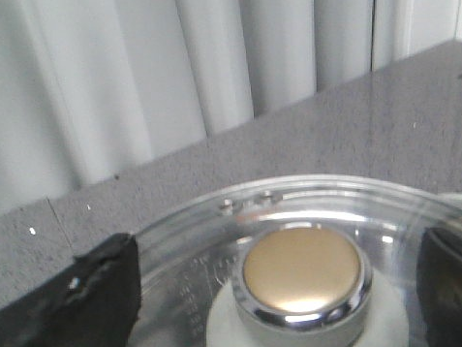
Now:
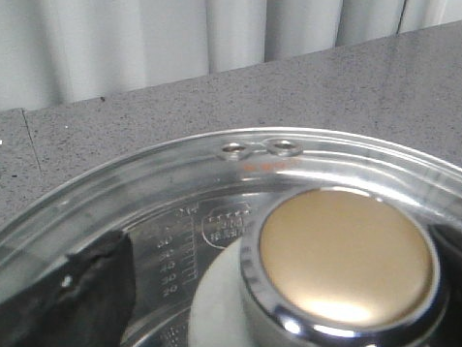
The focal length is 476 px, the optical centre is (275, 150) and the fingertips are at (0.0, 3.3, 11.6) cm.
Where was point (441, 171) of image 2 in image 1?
[387, 193]
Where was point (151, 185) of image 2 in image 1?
[168, 245]
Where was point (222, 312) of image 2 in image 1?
[228, 327]
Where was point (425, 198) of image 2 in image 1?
[381, 216]
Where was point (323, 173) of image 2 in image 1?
[299, 213]
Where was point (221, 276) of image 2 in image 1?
[223, 302]
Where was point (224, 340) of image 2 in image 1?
[232, 346]
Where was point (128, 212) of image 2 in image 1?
[153, 271]
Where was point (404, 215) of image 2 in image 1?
[338, 234]
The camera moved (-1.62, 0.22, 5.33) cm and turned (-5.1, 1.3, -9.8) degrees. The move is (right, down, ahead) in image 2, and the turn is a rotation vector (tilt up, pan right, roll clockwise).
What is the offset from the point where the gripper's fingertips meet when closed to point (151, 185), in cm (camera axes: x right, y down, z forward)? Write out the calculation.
Match in image 1: (168, 245)
Lens distortion: small
Corrected for the turn = (168, 245) rotated by (5.1, -1.3, 9.8) degrees = (147, 182)
Disparity in x = 147 - 151 = -4 px, too small to triangulate
Depth ≈ 21.1 cm
Right of the camera = (x - centre x) · depth / focal length = (151 - 275) · 21.1 / 476 = -5.5 cm
Down from the camera = (y - centre y) · depth / focal length = (185 - 150) · 21.1 / 476 = 1.6 cm
From the fingertips = (right, down, depth) - fingertips = (-5.5, 1.6, 21.1) - (0.0, 3.3, 11.6) = (-5.5, -1.7, 9.5) cm
Would closing now pinch that exact spot? no
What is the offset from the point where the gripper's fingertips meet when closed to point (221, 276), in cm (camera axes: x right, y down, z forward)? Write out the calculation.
Match in image 1: (223, 302)
Lens distortion: small
Corrected for the turn = (223, 302) rotated by (5.1, -1.3, 9.8) degrees = (192, 245)
Disparity in y = 245 - 276 = -31 px
Pixels from centre = 245 - 150 = 95 px
Depth = (focal length · move down - pixels from centre · move ahead) / disparity = (476 · 0.22 - 95 · 5.33) / (-31) = (104.72 - 506.35) / (-31) = -401.63 / (-31) = 13.0 cm
Right of the camera = (x - centre x) · depth / focal length = (221 - 275) · 13.0 / 476 = -1.5 cm
Down from the camera = (y - centre y) · depth / focal length = (276 - 150) · 13.0 / 476 = 3.4 cm
From the fingertips = (right, down, depth) - fingertips = (-1.5, 3.4, 13.0) - (0.0, 3.3, 11.6) = (-1.5, 0.1, 1.4) cm
Would closing now pinch that exact spot? maybe
